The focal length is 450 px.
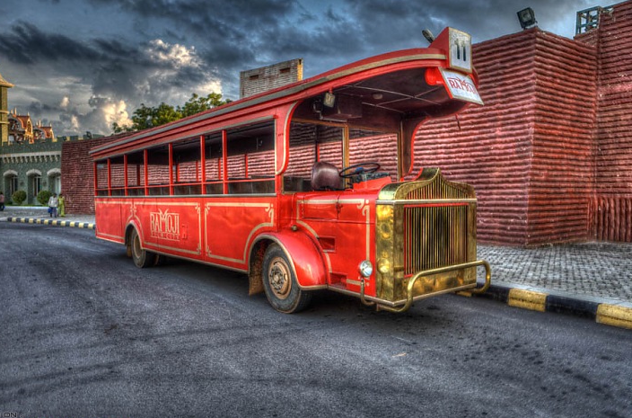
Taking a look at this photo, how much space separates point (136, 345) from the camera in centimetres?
393

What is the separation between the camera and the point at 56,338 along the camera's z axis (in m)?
4.12

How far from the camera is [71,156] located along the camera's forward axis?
26.9m

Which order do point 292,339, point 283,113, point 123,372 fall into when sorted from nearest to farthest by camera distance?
point 123,372 → point 292,339 → point 283,113

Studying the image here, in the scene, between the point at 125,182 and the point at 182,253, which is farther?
the point at 125,182

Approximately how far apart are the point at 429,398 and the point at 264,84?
24.6 m

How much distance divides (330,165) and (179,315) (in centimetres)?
236

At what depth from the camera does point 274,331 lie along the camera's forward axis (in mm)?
4297

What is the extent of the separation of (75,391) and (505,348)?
335cm

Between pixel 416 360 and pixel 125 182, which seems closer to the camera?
pixel 416 360

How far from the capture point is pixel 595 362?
3520mm

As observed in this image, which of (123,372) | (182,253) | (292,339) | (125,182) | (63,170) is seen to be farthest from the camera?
(63,170)

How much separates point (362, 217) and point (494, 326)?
1.76 meters

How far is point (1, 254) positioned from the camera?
966 centimetres

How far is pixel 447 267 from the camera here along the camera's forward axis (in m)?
4.24

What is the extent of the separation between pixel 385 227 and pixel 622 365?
2.11m

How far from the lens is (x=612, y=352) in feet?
12.2

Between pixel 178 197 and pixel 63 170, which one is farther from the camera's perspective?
pixel 63 170

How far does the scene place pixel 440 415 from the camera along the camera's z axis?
268cm

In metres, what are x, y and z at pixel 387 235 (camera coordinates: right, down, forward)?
(0.63, 0.24, 3.95)

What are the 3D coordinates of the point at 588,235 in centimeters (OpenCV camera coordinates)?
(620, 59, 1013)

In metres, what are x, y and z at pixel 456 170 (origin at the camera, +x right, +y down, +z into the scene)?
(3.15, -0.87, 10.00)

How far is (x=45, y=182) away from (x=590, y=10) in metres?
40.5
